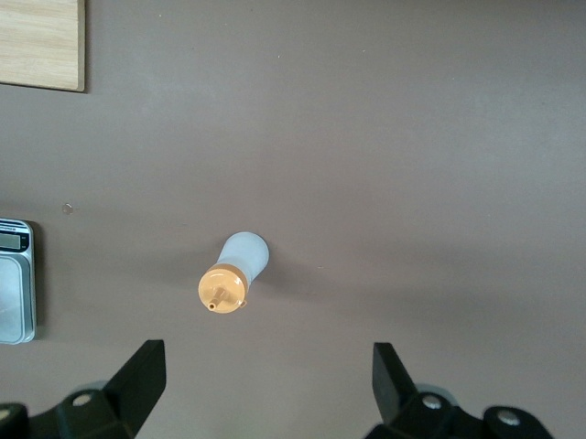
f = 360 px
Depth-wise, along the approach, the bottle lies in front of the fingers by 0.225 meters.
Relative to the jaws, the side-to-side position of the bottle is 0.065 meters to the left.
